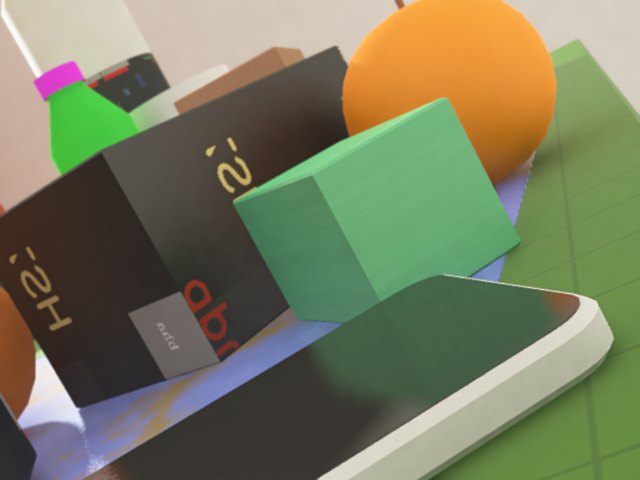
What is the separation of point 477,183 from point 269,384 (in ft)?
0.232

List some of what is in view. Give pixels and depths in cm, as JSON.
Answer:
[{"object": "box", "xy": [165, 236], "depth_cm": 26.2}]

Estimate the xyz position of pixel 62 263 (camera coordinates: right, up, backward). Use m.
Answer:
(-0.080, -0.007, -0.285)

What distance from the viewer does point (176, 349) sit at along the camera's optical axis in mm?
271

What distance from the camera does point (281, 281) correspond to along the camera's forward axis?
0.844 ft

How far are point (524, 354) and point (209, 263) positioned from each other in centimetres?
15.9

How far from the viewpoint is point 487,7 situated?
0.291m

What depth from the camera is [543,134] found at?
30.2cm

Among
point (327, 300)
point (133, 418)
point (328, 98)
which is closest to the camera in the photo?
point (327, 300)

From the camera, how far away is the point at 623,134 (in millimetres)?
282

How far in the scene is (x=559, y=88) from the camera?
1.635ft

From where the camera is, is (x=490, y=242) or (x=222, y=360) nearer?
(x=490, y=242)

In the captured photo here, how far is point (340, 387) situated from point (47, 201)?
15.6 cm

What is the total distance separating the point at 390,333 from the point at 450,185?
0.054m

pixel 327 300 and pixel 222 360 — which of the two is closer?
pixel 327 300

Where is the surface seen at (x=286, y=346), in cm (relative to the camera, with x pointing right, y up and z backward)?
(-0.9, -2.8, -24.1)

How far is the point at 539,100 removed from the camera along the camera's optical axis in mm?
290

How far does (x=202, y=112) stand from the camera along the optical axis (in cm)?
28.8
